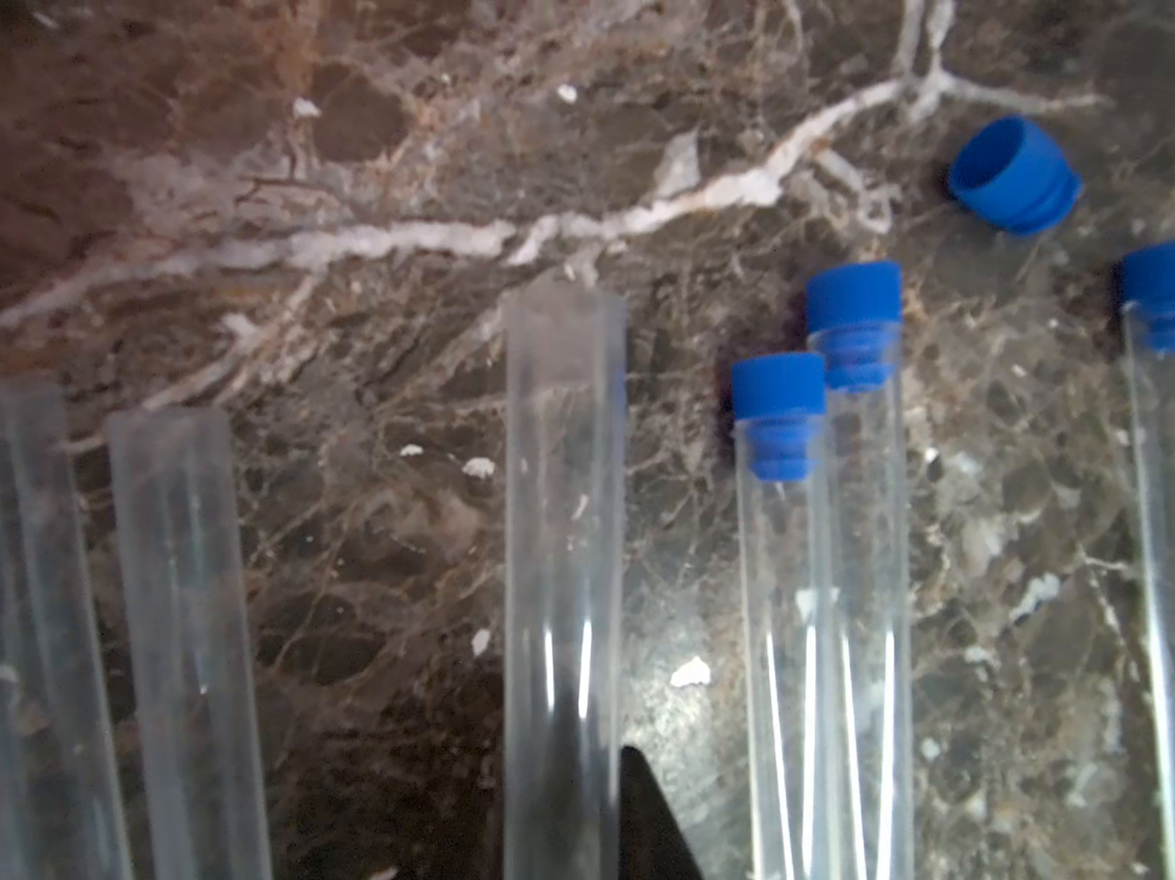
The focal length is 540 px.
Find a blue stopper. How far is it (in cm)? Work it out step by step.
Pixel: (1017, 185)
Edge pixels: (970, 141), (1065, 216)
Apparent size = √((1065 − 970)² + (216 − 141)²) = 121 px
Real size ≈ 2.3 cm
Depth = focal length × real size ÷ apparent size = 540 × 2.3 ÷ 121 = 10.3 cm
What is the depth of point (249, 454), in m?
0.090
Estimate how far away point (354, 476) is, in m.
0.093
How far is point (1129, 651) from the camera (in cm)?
12.1
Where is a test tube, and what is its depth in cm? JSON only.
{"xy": [172, 458], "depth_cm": 8.8}
